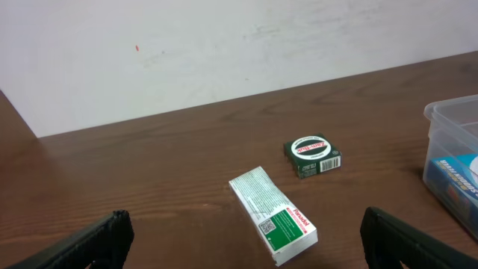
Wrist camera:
Input: Pulling the container at (450, 172) toward the side edge of the photo it's farthest from: right or left?
Output: Left
Input: Which side of the image centre is crowded by the green Zam-Buk box at (314, 156), right or left?
Output: Right
